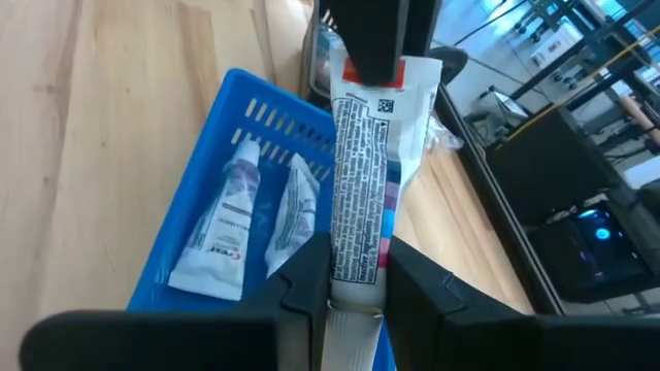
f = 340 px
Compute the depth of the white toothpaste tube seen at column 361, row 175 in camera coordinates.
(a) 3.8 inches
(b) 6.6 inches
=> a
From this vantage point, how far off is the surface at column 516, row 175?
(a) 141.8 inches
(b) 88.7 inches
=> b
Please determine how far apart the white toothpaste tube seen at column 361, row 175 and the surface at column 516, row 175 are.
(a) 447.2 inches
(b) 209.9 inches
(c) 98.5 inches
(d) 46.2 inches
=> c
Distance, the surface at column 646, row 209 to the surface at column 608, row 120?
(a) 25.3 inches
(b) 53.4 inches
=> a
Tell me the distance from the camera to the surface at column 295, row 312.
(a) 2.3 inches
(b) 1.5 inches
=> a
